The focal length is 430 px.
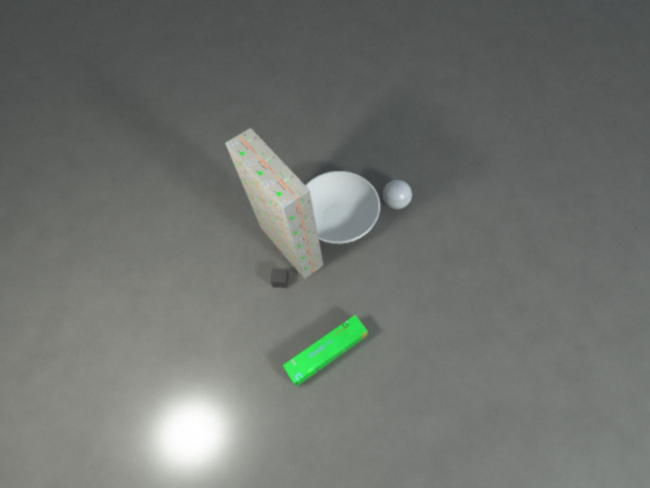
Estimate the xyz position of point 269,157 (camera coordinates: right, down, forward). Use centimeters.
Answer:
(-9.7, -15.2, 77.2)

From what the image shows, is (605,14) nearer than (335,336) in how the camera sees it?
No

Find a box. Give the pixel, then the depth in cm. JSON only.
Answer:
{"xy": [278, 201], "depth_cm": 73.0}

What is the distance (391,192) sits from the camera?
102.1 cm

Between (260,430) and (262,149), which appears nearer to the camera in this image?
(262,149)

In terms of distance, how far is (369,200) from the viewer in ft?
3.484

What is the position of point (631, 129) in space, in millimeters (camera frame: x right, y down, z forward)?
(856, -321, 1138)

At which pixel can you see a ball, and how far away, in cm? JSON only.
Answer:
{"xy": [397, 194], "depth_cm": 101.5}

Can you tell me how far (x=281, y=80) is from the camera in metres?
1.297

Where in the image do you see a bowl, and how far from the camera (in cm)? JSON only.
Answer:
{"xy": [343, 206], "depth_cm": 108.2}

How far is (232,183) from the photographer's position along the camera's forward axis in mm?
1141

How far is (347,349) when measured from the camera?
3.015 ft

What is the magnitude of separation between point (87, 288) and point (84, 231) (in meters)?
0.153

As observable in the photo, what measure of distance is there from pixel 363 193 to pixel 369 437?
0.555 metres

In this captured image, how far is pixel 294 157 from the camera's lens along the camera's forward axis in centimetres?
116.6

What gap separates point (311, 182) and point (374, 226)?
188mm

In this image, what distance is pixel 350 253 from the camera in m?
1.027

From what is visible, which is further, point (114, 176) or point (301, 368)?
point (114, 176)

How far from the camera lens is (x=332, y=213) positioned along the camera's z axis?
1.075 meters

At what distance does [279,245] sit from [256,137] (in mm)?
290

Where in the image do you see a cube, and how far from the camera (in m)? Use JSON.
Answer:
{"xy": [280, 278], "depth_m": 0.975}
